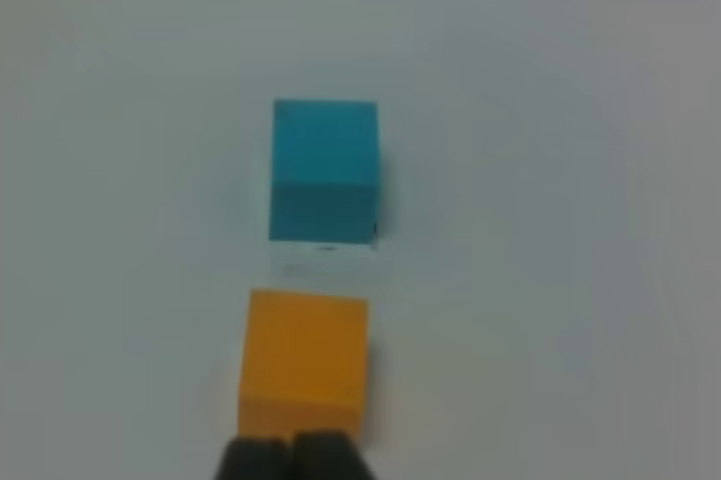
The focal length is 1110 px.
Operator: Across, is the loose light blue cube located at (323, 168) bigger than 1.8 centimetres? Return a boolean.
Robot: true
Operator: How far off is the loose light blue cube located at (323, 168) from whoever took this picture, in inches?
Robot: Looks like 16.0 inches.
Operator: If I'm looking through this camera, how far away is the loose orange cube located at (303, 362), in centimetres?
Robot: About 36.1 centimetres.
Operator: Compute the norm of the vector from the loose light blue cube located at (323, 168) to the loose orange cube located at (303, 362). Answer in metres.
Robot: Looks like 0.080 metres.
